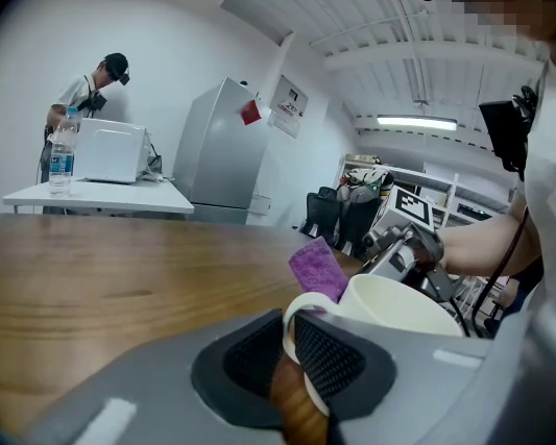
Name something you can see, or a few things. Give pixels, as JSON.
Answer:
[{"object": "person", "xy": [87, 87]}]

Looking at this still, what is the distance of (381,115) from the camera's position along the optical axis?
2029mm

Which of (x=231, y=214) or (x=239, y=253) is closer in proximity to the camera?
(x=239, y=253)

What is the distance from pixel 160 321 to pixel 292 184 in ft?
7.117

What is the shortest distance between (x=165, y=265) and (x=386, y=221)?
1.056ft

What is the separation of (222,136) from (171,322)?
1.121 metres

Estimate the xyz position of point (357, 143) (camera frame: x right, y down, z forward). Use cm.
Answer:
(187.0, -193.2, 332.2)

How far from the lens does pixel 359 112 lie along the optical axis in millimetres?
2729

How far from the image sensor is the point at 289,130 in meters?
1.808

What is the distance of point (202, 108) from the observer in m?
0.966

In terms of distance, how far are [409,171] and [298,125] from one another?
6.507 feet

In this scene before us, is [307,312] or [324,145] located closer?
[307,312]

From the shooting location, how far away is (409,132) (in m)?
2.575

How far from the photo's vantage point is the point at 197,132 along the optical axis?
3.157 ft

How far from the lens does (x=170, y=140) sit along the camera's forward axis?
118.8 centimetres

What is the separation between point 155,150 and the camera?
3.775ft

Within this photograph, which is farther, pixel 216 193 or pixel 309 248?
pixel 216 193

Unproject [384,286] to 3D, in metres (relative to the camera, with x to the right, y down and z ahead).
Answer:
(0.089, 0.053, 0.109)
